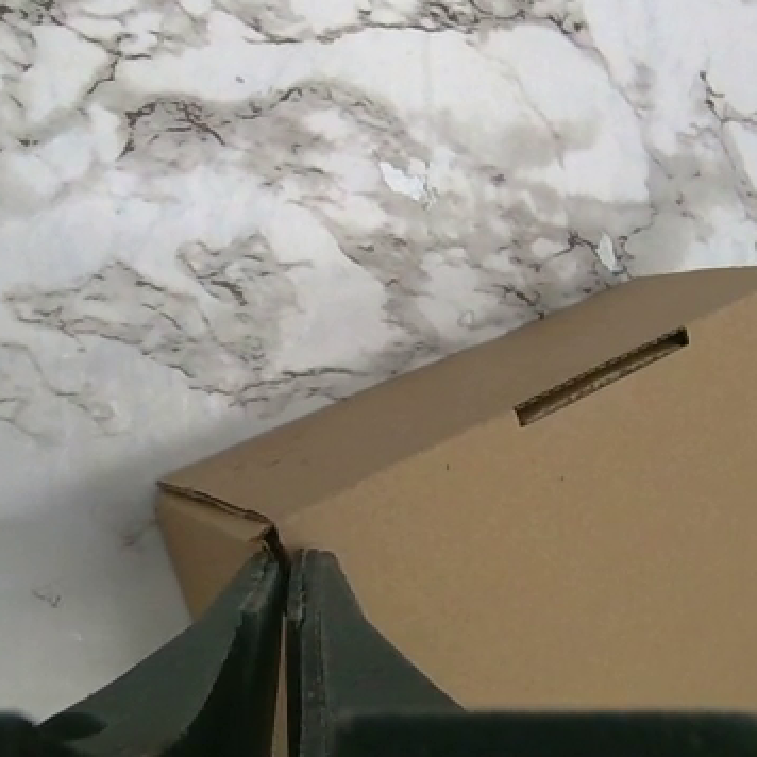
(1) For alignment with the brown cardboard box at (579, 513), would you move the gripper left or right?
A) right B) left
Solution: A
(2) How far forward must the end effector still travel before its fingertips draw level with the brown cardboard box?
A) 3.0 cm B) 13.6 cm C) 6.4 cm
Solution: A
